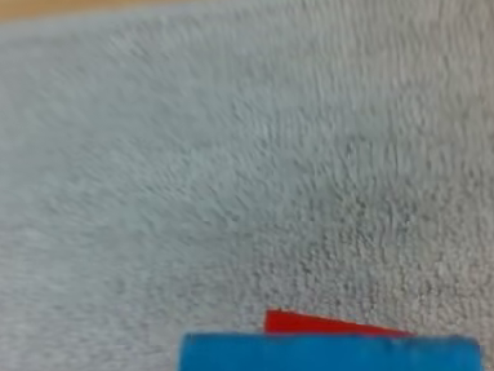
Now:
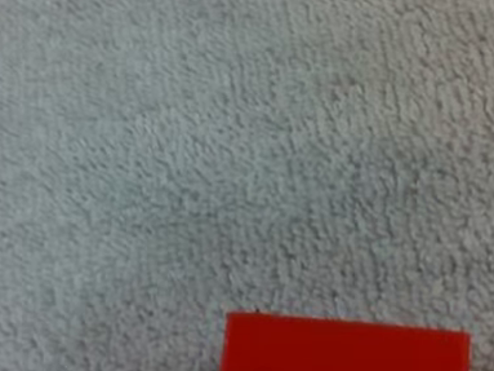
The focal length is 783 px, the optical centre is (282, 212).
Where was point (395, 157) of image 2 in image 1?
[392, 201]
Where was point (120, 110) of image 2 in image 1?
[181, 145]
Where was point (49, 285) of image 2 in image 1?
[120, 278]
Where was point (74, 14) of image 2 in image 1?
[147, 63]
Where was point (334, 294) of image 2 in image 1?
[338, 302]
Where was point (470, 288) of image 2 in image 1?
[439, 306]
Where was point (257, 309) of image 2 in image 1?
[280, 308]
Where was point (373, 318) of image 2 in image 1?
[366, 323]
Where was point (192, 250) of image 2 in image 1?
[232, 260]
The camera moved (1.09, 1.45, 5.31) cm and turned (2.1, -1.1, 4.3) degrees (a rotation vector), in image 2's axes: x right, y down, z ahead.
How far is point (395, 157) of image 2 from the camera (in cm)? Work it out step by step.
Match in image 1: (392, 201)
Lens distortion: small
Corrected for the turn = (392, 201) rotated by (-2.1, 1.1, -4.3) degrees = (407, 221)
Shift in y = 221 - 157 = 64 px
Pixels from centre = 221 - 212 = 9 px
Depth = (focal length * move down - pixels from centre * move ahead) / shift = (783 * 1.45 - 9 * 5.31) / 64 = (1135.35 - 47.79) / 64 = 1087.56 / 64 = 17.0 cm
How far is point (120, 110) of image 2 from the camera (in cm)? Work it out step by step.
Match in image 1: (181, 145)
Lens distortion: small
Corrected for the turn = (181, 145) rotated by (-2.1, 1.1, -4.3) degrees = (193, 181)
Shift in x = 193 - 120 = 73 px
Pixels from centre = 193 - 282 = -89 px
Depth = (focal length * move right - pixels from centre * move ahead) / shift = (783 * 1.09 - (-89) * 5.31) / 73 = (853.47 - (-472.59)) / 73 = 1326.06 / 73 = 18.2 cm
